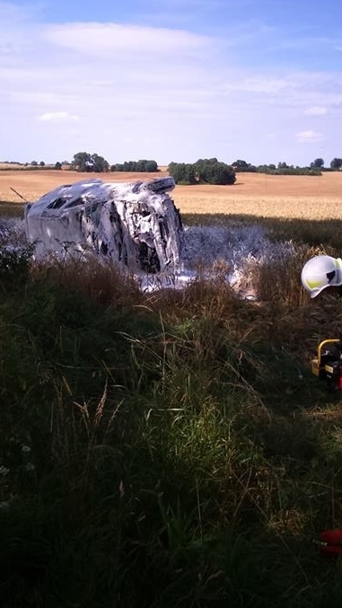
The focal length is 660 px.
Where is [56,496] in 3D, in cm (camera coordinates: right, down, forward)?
(-48, 80, 276)

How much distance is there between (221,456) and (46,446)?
0.84 meters

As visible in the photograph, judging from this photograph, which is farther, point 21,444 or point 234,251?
point 234,251

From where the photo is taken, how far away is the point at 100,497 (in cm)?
280

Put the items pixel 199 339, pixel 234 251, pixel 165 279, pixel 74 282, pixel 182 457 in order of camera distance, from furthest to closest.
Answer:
pixel 234 251
pixel 165 279
pixel 74 282
pixel 199 339
pixel 182 457

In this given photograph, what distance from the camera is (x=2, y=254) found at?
7020 millimetres

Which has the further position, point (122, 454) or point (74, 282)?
point (74, 282)

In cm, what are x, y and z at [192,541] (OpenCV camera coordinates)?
(8, 90, 254)

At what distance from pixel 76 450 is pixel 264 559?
958 millimetres

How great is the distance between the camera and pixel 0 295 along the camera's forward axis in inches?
230

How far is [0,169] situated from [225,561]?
68.6 m

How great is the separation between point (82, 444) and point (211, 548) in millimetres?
837

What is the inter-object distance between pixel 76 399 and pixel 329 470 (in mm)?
1553

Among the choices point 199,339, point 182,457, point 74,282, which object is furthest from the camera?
point 74,282

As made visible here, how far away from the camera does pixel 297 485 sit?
328 cm

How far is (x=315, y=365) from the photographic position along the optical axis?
17.5 feet

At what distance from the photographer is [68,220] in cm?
974

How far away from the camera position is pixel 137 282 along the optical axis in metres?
7.31

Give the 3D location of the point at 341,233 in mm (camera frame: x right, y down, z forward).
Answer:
(3260, -1341, 12642)

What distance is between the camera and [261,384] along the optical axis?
5.32 m

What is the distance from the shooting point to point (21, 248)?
797 cm

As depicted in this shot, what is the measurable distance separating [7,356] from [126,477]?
118cm

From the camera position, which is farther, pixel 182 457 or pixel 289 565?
pixel 182 457
